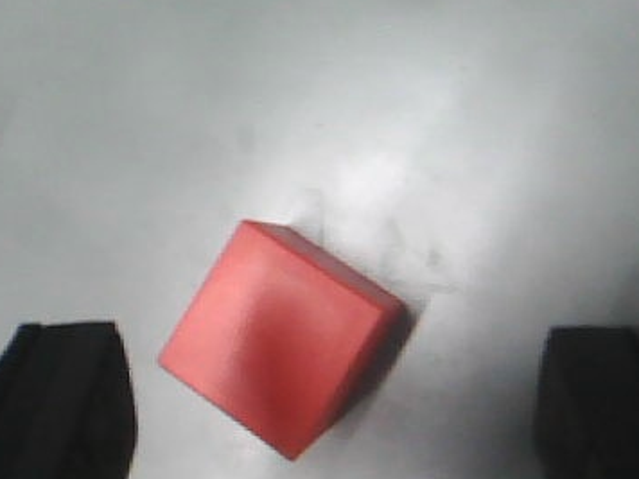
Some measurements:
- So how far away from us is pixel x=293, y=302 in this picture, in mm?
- About 178 millimetres from the camera.
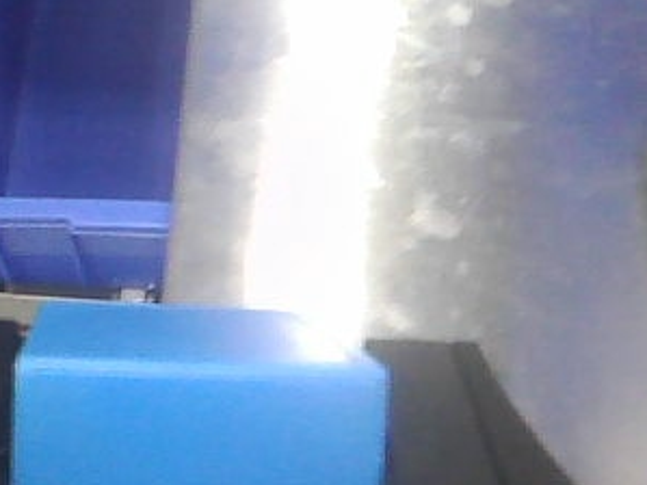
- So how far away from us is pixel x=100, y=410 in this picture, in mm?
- About 92 millimetres from the camera.
